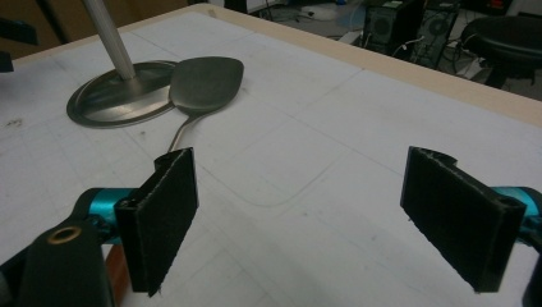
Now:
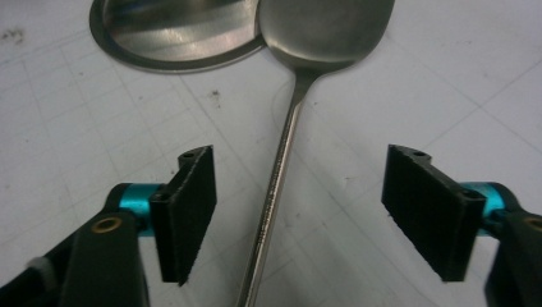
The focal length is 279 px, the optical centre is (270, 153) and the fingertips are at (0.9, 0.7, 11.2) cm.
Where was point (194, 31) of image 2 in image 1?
[133, 105]
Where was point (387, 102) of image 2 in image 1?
[241, 122]
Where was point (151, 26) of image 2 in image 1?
[107, 106]
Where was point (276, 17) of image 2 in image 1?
[180, 91]
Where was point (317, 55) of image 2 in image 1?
[203, 106]
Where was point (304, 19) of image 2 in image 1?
[196, 90]
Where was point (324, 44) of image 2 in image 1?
[205, 99]
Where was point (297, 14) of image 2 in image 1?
[192, 88]
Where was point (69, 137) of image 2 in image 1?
[50, 166]
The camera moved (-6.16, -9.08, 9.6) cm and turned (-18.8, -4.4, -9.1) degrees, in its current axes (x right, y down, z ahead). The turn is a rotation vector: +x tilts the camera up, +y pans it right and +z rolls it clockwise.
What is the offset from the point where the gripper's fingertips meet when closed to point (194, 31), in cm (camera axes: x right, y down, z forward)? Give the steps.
In image 1: (133, 105)
Lens distortion: small
Without the rotation = (133, 105) rotated by (18.8, 4.4, 9.1) degrees = (160, -18)
Disparity in y = -18 − 31 = -49 px
Pixels from centre = -18 − 153 = -171 px
Depth = (focal length × move down − pixels from centre × move ahead) ÷ disparity = (279 × (-9.08) − (-171) × 9.6) ÷ (-49) = (-2533.32 − (-1641.6)) ÷ (-49) = -891.72 ÷ (-49) = 18.2 cm
Right of the camera = (x − centre x) × depth ÷ focal length = (194 − 270) × 18.2 ÷ 279 = -5.0 cm
Down from the camera = (y − centre y) × depth ÷ focal length = (31 − 153) × 18.2 ÷ 279 = -8.0 cm
Offset = (right, down, depth) − fingertips = (-5.0, -8.0, 18.2) − (0.9, 0.7, 11.2) = (-5.9, -8.7, 7.0) cm
Between the fingers? no
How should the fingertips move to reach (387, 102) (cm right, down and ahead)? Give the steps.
In image 1: (241, 122)
Lens distortion: small
Without the rotation = (241, 122) rotated by (18.8, 4.4, 9.1) degrees = (274, 20)
Disparity in x = 274 − 387 = -113 px
Pixels from centre = 274 − 270 = 4 px
Depth = (focal length × move right − pixels from centre × move ahead) ÷ disparity = (279 × (-6.16) − 4 × 9.6) ÷ (-113) = (-1718.64 − 38.4) ÷ (-113) = -1757.04 ÷ (-113) = 15.5 cm
Right of the camera = (x − centre x) × depth ÷ focal length = (387 − 270) × 15.5 ÷ 279 = 6.5 cm
Down from the camera = (y − centre y) × depth ÷ focal length = (102 − 153) × 15.5 ÷ 279 = -2.8 cm
Offset = (right, down, depth) − fingertips = (6.5, -2.8, 15.5) − (0.9, 0.7, 11.2) = (5.6, -3.5, 4.3) cm
Between the fingers? no
